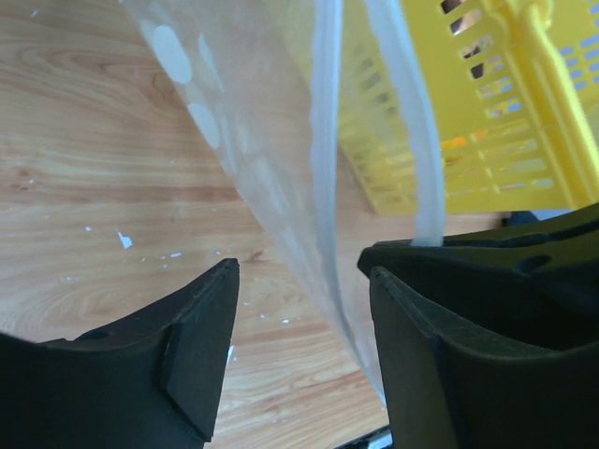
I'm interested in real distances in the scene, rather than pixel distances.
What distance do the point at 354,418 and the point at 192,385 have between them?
1.160 feet

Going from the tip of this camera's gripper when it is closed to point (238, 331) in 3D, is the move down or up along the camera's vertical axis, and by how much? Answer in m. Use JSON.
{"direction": "down", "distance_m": 0.078}

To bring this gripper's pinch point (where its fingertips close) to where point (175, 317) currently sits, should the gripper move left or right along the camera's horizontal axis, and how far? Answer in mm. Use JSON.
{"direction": "left", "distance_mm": 30}

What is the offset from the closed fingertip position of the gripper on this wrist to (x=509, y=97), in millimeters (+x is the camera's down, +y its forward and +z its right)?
(-106, 95, 139)

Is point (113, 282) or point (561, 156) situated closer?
point (561, 156)

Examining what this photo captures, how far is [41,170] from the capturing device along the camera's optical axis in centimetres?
27.4

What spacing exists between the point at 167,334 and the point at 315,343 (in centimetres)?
32.1

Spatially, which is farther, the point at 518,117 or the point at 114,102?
the point at 114,102

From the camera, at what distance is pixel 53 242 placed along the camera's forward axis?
0.272 metres

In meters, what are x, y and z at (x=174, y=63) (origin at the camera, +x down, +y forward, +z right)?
(-0.153, 0.337, -0.121)

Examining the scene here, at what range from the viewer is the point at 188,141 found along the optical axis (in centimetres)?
33.7

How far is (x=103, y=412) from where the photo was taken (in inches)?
2.25

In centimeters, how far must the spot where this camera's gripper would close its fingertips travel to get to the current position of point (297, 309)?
23.4

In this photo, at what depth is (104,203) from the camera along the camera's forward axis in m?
0.293

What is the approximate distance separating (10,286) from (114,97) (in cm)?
16.8

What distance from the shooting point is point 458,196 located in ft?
1.080

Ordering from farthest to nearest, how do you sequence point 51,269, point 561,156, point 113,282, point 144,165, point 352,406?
point 352,406
point 144,165
point 113,282
point 51,269
point 561,156

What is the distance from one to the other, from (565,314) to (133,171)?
0.310 metres

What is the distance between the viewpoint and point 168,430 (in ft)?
0.260

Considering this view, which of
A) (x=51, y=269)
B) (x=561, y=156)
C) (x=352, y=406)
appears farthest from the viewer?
(x=352, y=406)

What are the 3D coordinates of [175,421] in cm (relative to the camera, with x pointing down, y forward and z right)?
(4.4, 8.1, -2.9)

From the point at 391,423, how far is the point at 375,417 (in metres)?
0.339

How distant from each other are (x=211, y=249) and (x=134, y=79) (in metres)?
0.164

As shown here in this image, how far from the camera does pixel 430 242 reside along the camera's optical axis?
0.145 m

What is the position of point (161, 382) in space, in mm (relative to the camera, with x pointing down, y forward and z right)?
(31, 72, -29)

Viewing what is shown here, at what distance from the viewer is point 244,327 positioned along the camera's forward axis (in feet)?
1.122

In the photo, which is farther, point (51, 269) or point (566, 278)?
point (51, 269)
